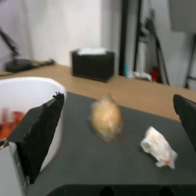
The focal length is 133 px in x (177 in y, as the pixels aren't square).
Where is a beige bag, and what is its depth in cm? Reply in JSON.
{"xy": [105, 117], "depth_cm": 34.3}
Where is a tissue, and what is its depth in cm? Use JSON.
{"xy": [158, 147], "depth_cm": 28.1}
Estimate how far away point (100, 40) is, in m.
0.733
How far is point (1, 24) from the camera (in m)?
0.899
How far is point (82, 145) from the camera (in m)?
0.323
